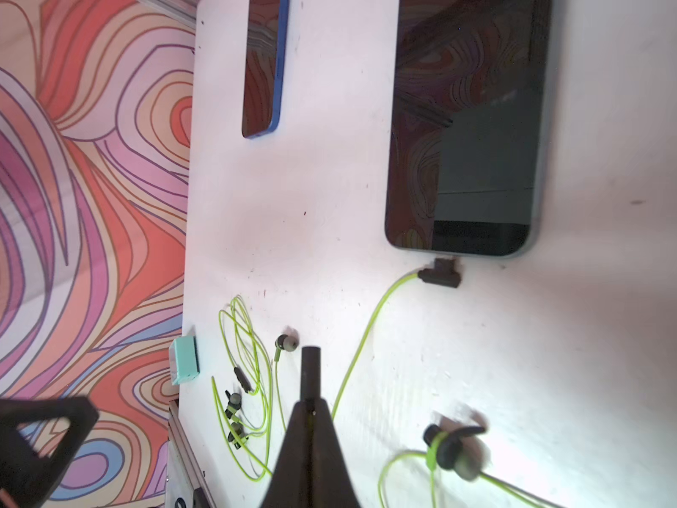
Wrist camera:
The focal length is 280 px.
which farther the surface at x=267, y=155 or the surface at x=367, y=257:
the surface at x=267, y=155
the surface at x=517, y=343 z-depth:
13 cm
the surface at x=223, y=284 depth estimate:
37 cm
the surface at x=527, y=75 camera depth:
12 cm
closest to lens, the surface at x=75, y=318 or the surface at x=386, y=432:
the surface at x=386, y=432
